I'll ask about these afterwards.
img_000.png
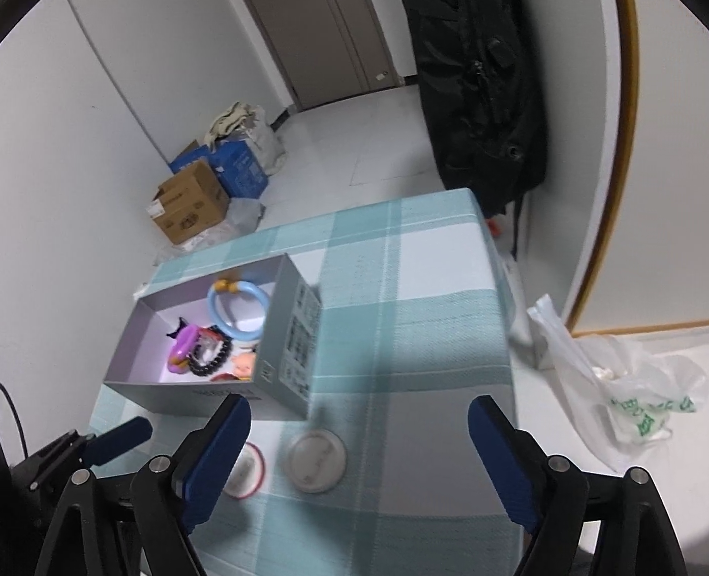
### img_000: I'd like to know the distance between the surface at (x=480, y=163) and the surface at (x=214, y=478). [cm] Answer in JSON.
{"value_cm": 43.5}

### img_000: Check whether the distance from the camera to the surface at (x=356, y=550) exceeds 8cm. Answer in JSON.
{"value": true}

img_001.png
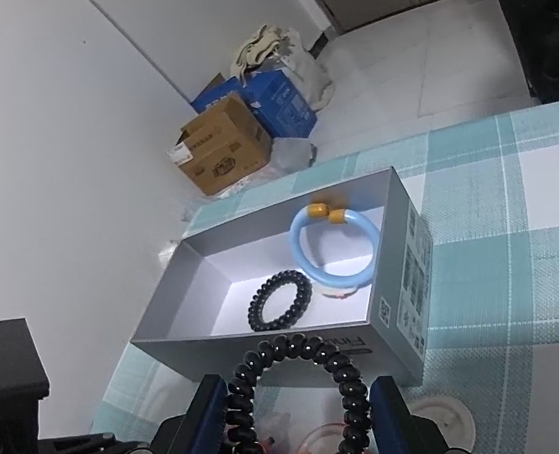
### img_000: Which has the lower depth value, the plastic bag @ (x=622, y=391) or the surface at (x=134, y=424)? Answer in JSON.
{"value": "surface at (x=134, y=424)"}

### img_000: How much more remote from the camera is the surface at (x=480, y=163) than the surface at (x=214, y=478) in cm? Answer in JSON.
{"value_cm": 30.8}

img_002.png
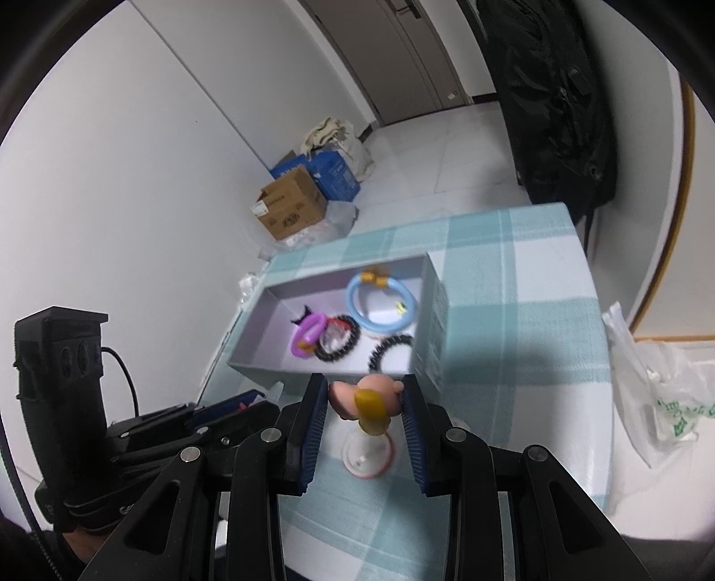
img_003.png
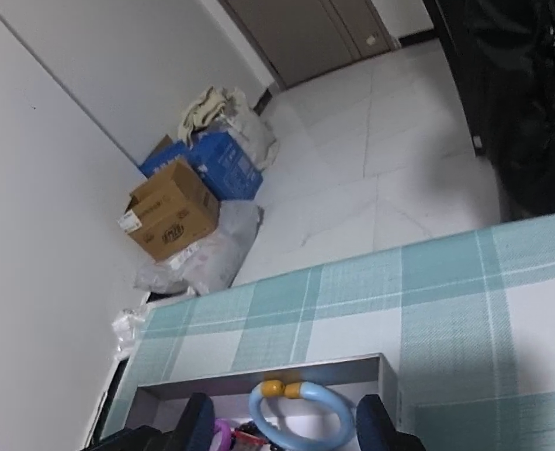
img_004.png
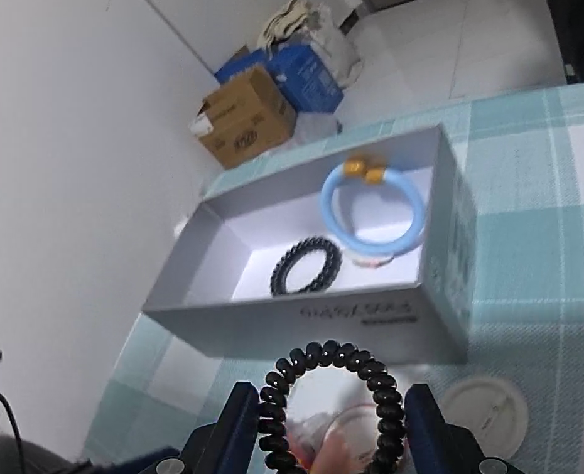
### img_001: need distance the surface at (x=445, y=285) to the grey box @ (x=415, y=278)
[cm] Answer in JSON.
{"value_cm": 2.9}

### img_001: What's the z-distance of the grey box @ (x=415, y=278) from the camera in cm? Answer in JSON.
{"value_cm": 18.1}

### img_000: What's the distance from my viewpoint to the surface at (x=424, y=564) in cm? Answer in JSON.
{"value_cm": 11.1}

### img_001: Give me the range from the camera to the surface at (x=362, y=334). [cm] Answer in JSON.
{"value_cm": 14.0}

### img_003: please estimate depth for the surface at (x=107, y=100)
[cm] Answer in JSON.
{"value_cm": 126.4}

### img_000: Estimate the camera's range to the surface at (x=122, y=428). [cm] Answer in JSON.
{"value_cm": 14.8}

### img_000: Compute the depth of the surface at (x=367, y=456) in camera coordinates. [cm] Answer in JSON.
{"value_cm": 16.3}

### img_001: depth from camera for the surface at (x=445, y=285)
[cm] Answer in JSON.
{"value_cm": 19.6}

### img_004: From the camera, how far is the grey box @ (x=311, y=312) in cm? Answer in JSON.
{"value_cm": 15.4}

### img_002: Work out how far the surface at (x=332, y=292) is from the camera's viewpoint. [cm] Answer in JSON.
{"value_cm": 26.3}

